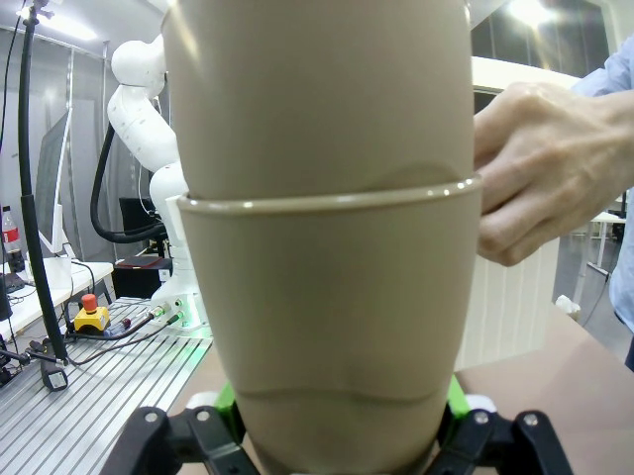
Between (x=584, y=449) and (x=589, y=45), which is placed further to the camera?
(x=589, y=45)

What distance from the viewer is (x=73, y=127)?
8.943 feet

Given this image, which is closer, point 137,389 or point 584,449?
point 584,449

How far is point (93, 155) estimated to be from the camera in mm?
3106

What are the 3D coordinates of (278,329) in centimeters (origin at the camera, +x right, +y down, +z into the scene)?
(-0.8, 1.6, 6.8)

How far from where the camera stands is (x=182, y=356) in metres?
0.701

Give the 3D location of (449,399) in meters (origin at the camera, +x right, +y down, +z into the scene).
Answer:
(0.042, 0.049, 0.102)

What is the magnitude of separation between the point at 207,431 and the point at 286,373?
3.3 cm

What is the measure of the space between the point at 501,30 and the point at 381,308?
672.6 cm

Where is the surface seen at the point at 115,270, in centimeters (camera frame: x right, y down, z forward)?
(-133.7, 15.1, 208.8)

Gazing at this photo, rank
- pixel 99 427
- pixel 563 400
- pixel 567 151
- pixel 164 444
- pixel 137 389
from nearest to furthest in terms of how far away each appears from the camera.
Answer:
pixel 164 444
pixel 567 151
pixel 563 400
pixel 99 427
pixel 137 389

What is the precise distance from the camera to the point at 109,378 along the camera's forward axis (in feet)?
1.971

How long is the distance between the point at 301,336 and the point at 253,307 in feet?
0.036

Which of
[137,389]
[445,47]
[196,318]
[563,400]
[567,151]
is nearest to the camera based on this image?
[445,47]

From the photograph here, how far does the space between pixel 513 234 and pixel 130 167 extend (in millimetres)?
4304

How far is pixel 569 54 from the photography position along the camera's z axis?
4.551 metres

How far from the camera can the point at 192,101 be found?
58 millimetres

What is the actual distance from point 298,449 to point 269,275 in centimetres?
5.3

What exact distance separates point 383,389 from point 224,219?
50 millimetres

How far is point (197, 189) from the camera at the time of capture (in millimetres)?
66

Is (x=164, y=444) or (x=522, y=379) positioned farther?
(x=522, y=379)

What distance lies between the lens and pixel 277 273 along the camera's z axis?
6.3cm

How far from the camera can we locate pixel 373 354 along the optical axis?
0.070m
